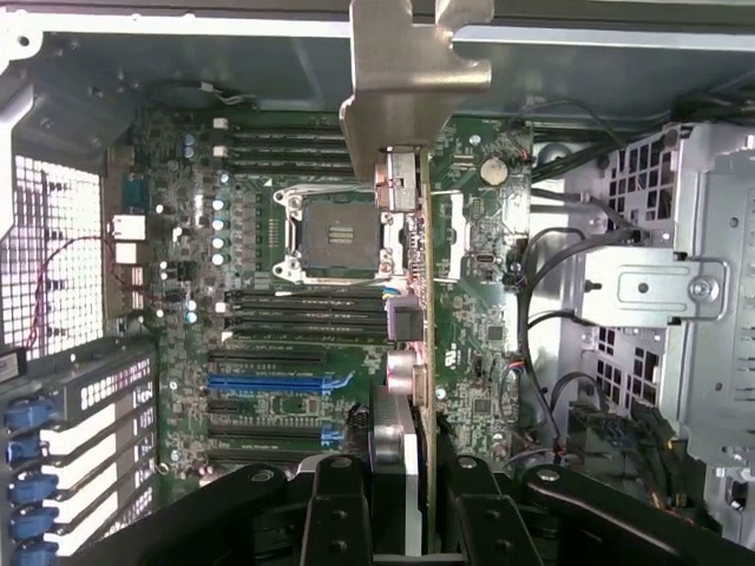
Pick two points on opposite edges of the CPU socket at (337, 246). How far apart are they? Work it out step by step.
True size ≈ 7.4 cm
Edges: (337, 284), (339, 185)
Apparent size = √((339 - 337)² + (284 - 185)²) = 99 px
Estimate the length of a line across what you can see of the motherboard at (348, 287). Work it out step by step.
True size ≈ 28.7 cm
Edges: (147, 307), (521, 271)
Apparent size = √((521 - 147)² + (307 - 271)²) = 376 px
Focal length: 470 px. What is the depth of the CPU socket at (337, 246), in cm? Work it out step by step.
Depth = focal length × true size / apparent size = 470 × 7.4 / 99 = 35.1 cm
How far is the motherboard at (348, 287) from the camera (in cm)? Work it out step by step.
Depth = focal length × true size / apparent size = 470 × 28.7 / 376 = 35.9 cm
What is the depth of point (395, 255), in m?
0.346
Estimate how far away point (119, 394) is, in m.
0.310
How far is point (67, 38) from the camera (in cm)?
20.9
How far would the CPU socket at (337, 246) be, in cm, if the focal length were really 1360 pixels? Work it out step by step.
Depth = focal length × true size / apparent size = 1360 × 7.4 / 99 = 101.7 cm
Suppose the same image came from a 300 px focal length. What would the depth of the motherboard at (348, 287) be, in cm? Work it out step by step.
Depth = focal length × true size / apparent size = 300 × 28.7 / 376 = 22.9 cm
